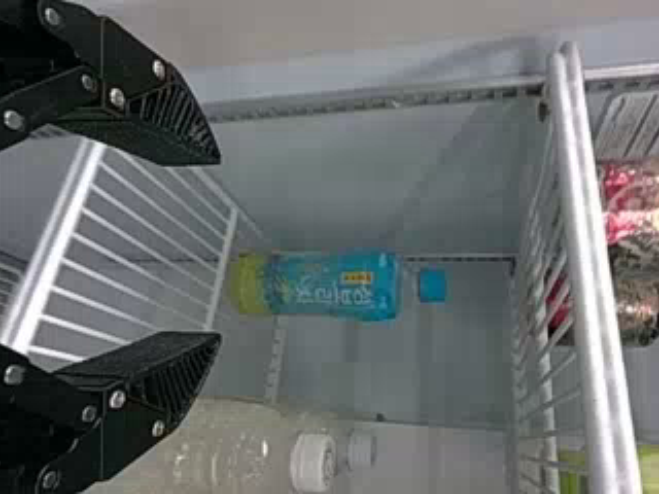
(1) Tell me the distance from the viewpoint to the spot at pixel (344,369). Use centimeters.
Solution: 54.5 cm
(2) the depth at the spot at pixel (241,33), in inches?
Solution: 10.3 in
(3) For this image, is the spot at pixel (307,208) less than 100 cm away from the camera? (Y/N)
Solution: Y
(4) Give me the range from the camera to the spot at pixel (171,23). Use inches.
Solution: 10.4 in
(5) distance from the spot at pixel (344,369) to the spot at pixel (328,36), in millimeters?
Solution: 397 mm
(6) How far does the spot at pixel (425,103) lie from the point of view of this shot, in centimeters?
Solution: 29.0 cm
